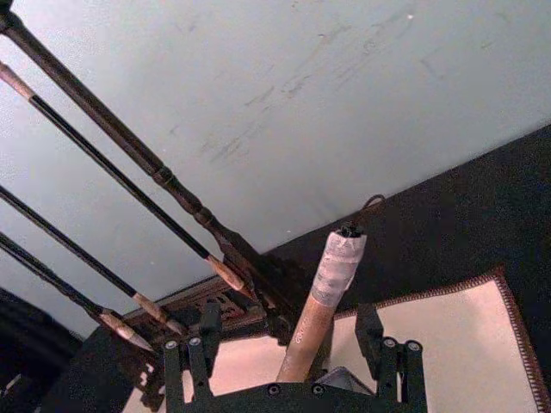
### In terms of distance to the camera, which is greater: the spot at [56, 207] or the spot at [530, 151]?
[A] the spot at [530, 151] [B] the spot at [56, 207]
[B]

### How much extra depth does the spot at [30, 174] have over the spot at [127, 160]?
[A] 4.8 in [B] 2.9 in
[B]

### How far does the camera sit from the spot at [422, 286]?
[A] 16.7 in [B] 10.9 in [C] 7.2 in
[B]

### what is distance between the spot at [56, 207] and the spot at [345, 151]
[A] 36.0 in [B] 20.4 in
[B]

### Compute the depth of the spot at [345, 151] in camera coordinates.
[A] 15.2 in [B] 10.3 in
[A]

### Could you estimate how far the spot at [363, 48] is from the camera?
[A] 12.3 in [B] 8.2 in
[A]

